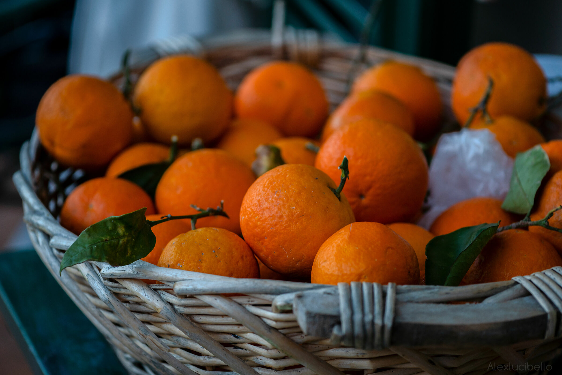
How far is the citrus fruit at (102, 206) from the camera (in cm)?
97.0
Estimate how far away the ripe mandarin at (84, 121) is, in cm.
106.0
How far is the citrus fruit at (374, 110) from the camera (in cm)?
104.0
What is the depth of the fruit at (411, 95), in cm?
113.5
